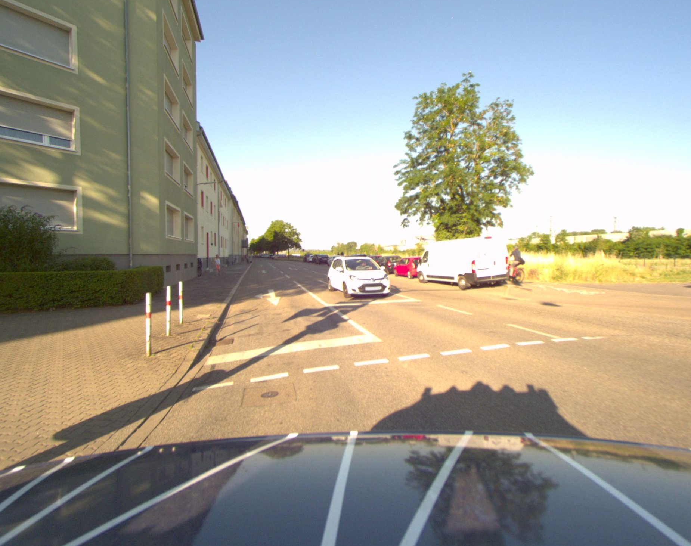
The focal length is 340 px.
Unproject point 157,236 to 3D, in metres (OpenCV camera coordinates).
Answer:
(-7.93, -1.54, 14.65)

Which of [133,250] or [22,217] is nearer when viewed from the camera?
[22,217]

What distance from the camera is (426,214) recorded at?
1202 inches

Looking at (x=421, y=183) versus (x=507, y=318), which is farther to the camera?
(x=421, y=183)

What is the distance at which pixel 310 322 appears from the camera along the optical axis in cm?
878

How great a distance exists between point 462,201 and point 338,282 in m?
18.3

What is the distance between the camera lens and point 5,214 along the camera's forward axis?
9538 millimetres

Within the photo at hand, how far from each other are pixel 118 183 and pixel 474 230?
24404 millimetres

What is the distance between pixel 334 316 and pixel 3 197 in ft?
38.4

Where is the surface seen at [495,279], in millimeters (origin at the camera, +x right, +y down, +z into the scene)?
(7078, 297, 15757)

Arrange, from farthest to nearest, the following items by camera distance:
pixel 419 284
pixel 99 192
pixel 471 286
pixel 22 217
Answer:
pixel 419 284
pixel 471 286
pixel 99 192
pixel 22 217

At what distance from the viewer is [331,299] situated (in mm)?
12483

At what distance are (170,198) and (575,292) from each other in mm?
18894

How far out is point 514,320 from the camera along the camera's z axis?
27.6 ft

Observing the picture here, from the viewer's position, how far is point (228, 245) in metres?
52.0

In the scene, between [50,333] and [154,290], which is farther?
[154,290]

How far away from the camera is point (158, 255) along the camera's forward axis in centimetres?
1470

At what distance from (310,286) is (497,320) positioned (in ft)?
35.2

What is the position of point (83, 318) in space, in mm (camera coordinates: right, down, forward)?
(-7066, 1217, 9470)

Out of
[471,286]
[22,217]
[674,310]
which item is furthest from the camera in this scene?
[471,286]

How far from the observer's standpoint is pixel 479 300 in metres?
12.7

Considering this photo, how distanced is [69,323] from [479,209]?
82.1ft

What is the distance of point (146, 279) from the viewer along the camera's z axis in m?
12.2
